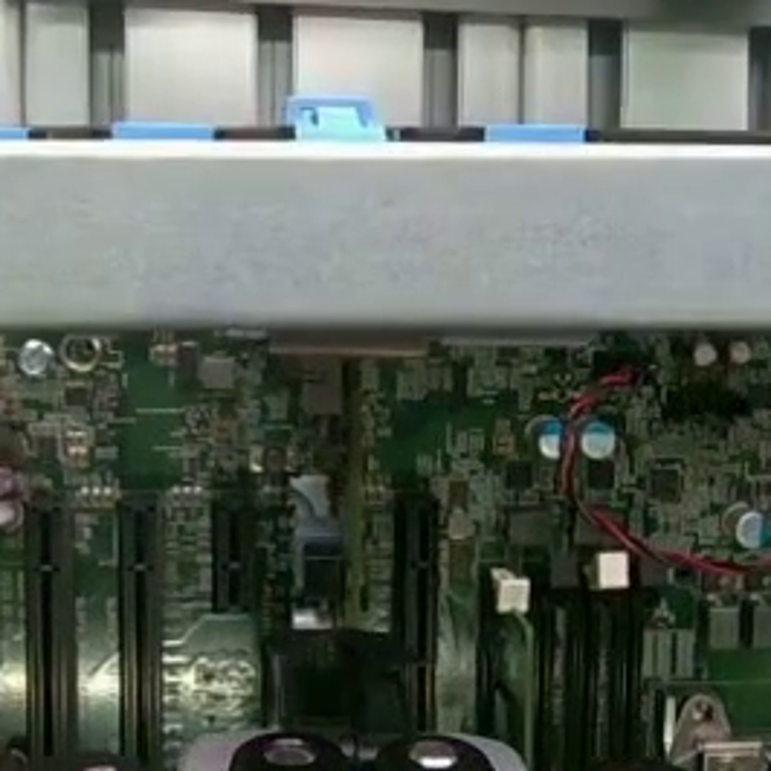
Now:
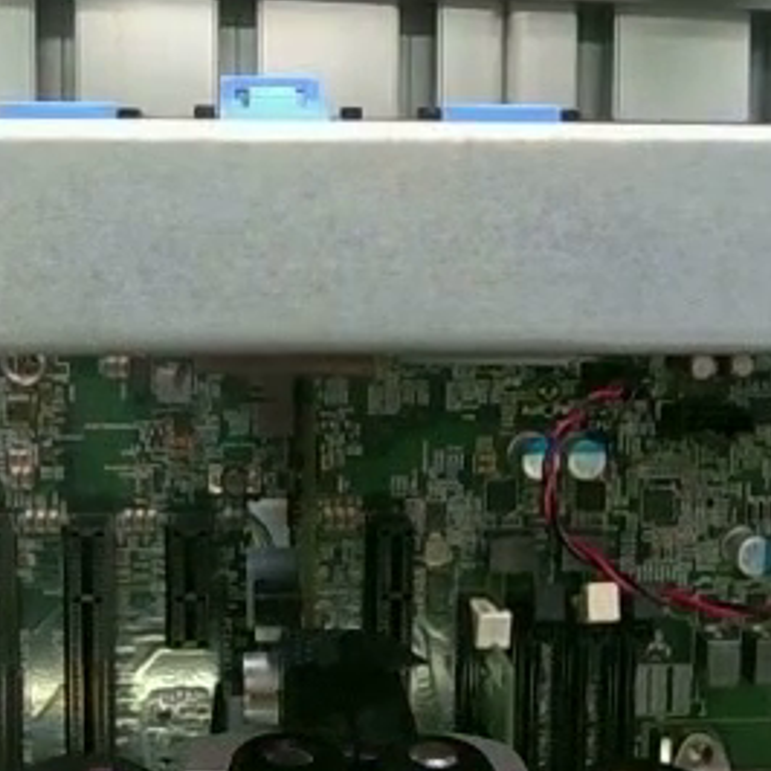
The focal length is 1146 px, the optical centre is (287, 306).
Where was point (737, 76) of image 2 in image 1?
[736, 87]
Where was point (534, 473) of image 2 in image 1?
[550, 453]
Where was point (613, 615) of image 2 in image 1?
[621, 582]
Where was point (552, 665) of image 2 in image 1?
[566, 629]
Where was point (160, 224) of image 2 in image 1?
[269, 225]
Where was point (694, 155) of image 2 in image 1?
[694, 169]
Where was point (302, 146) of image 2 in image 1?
[382, 163]
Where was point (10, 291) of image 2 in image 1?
[149, 278]
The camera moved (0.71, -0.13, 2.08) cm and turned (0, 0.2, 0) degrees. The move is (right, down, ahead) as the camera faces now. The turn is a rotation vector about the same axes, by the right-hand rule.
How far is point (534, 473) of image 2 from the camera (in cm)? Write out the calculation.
Same point in image 1: (550, 453)
Lens distortion: small
Without the rotation = (550, 453) rotated by (0, -0.2, 0) degrees = (546, 453)
Shift in y = 453 − 473 = -20 px
Pixels from centre = 453 − 306 = 147 px
Depth = (focal length × move down − pixels from centre × move ahead) / shift = (1146 × (-0.13) − 147 × 2.08) / (-20) = (-148.98 − 305.76) / (-20) = -454.74 / (-20) = 22.7 cm
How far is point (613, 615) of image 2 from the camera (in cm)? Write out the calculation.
Same point in image 1: (621, 582)
Lens distortion: small
Without the rotation = (621, 582) rotated by (0, -0.2, 0) degrees = (617, 582)
Shift in y = 582 − 615 = -33 px
Pixels from centre = 582 − 306 = 276 px
Depth = (focal length × move down − pixels from centre × move ahead) / shift = (1146 × (-0.13) − 276 × 2.08) / (-33) = (-148.98 − 574.08) / (-33) = -723.06 / (-33) = 21.9 cm
